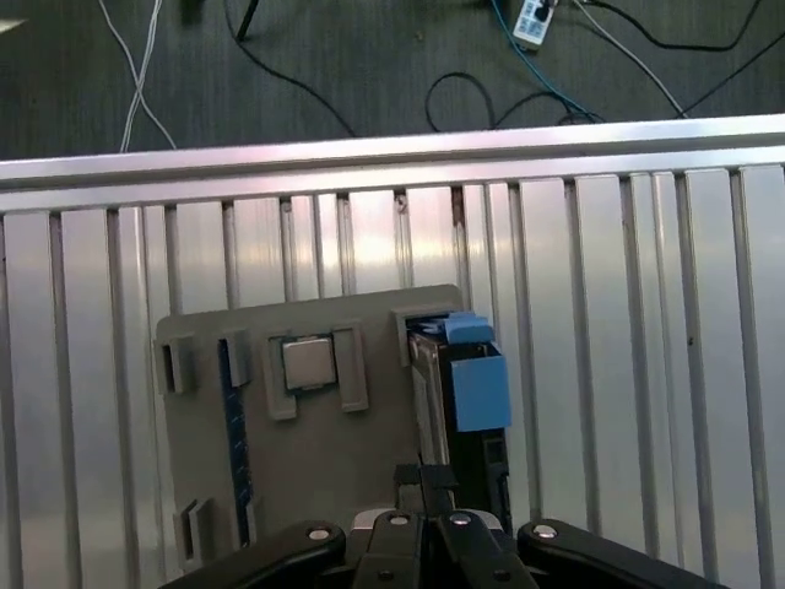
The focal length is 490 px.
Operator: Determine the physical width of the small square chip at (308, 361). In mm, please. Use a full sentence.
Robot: For the small square chip at (308, 361), the width is 31 mm.
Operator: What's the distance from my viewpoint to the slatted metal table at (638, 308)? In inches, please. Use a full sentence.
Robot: The slatted metal table at (638, 308) appears at a camera distance of 13.5 in.
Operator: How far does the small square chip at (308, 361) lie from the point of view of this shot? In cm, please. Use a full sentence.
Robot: Along the camera's viewing axis, the small square chip at (308, 361) is 31.6 cm out.
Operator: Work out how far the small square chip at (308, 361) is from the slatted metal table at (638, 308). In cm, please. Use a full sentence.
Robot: The small square chip at (308, 361) and the slatted metal table at (638, 308) sit about 23.3 cm from each other.
